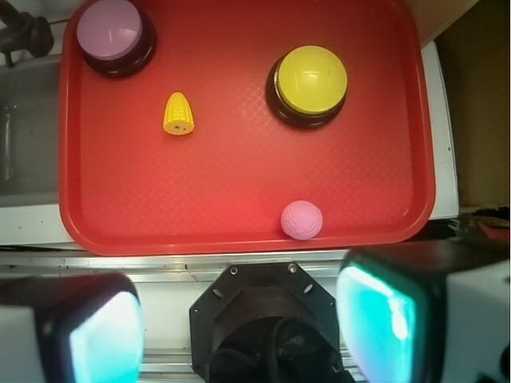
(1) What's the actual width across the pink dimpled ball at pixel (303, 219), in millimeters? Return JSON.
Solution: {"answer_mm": 41}
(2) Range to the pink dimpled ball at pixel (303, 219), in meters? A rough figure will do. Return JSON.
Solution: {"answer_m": 0.25}
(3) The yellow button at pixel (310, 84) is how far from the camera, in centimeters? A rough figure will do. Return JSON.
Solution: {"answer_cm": 25}
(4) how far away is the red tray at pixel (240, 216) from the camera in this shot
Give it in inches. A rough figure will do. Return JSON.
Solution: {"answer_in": 11}
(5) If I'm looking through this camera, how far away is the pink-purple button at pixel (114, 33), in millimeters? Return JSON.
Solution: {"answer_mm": 257}
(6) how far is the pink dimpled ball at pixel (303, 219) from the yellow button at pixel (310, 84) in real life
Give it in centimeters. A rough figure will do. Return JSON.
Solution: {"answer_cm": 13}
